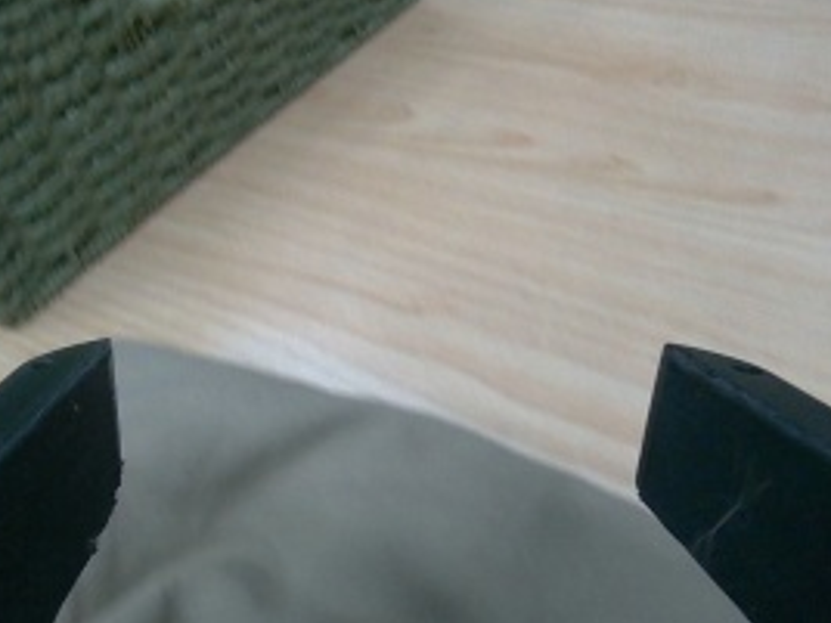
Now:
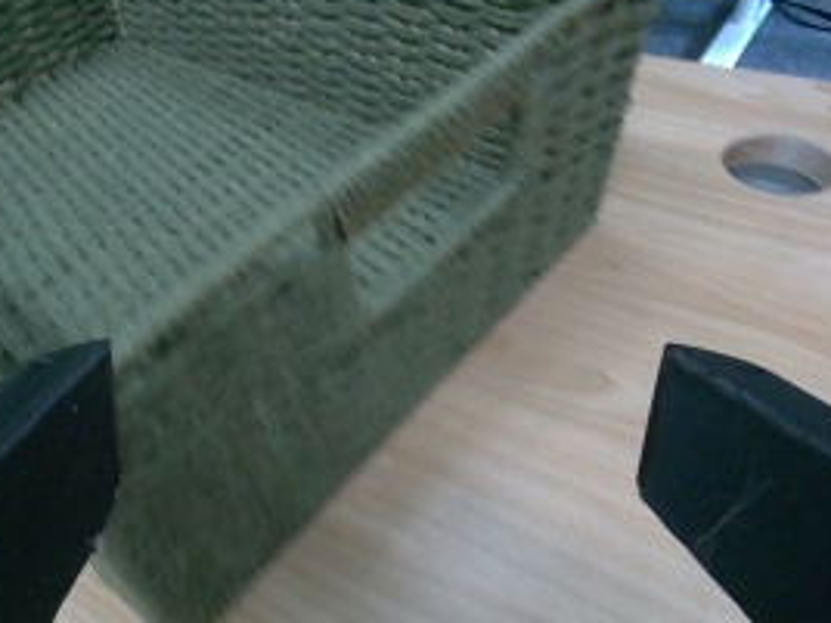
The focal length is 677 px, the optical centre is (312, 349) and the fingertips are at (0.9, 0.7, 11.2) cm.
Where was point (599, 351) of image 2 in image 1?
[405, 92]
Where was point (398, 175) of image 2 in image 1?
out of view
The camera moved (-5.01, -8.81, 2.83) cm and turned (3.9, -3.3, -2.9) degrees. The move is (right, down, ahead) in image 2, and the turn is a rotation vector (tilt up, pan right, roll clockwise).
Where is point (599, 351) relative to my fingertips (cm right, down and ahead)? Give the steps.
Same point in image 1: (405, 92)
Lens distortion: small
Without the rotation = (405, 92) rotated by (-3.9, 3.3, 2.9) degrees = (454, 147)
Disparity in y = 147 - 351 = -204 px
Pixels from centre = 147 - 349 = -202 px
Depth = (focal length * move down - pixels from centre * move ahead) / disparity = (677 * (-8.81) - (-202) * 2.83) / (-204) = (-5964.37 - (-571.66)) / (-204) = -5392.71 / (-204) = 26.4 cm
Right of the camera = (x - centre x) * depth / focal length = (599 - 312) * 26.4 / 677 = 11.2 cm
Down from the camera = (y - centre y) * depth / focal length = (351 - 349) * 26.4 / 677 = 0.1 cm
From the fingertips = (right, down, depth) - fingertips = (11.2, 0.1, 26.4) - (0.9, 0.7, 11.2) = (10.3, -0.6, 15.2) cm
Is that point where the fingertips would close? no
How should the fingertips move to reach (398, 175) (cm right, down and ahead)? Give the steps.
Same point in image 1: out of view, so can't triangulate
Depth by eye: about 17.1 cm
Right of the camera = (x - centre x) * depth / focal length = (398 - 312) * 17.1 / 677 = 2.2 cm
Down from the camera = (y - centre y) * depth / focal length = (175 - 349) * 17.1 / 677 = -4.4 cm
From the fingertips = (right, down, depth) - fingertips = (2.2, -4.4, 17.1) - (0.9, 0.7, 11.2) = (1.3, -5.1, 5.9) cm
Is that point where the fingertips would close? no
